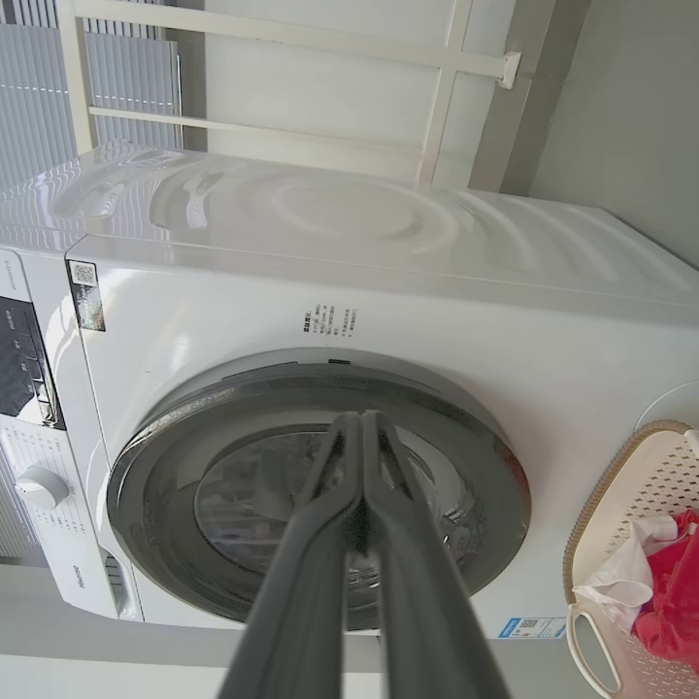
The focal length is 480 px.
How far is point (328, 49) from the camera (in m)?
1.052
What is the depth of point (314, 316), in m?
0.421
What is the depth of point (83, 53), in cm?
102.0
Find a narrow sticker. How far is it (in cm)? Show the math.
Position in the image: (85, 293)
Endpoints: (80, 261), (90, 329)
Apparent span = sqrt((90 - 80)^2 + (329 - 261)^2) = 69 px
Actual span ≈ 6.2 cm
Distance from the camera = focal length * actual span / apparent span = 480 * 6.2 / 69 = 43.1 cm
